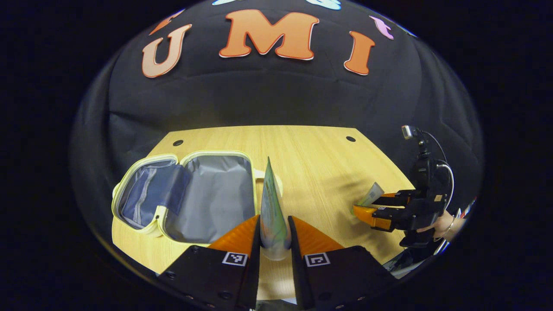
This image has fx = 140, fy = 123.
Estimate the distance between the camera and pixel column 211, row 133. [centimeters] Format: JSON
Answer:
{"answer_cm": 63.0}
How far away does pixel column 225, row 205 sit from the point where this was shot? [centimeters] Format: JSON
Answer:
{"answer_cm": 31.2}
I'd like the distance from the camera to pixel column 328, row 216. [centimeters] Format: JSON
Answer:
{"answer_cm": 30.5}
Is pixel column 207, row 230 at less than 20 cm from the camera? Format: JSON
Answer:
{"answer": false}
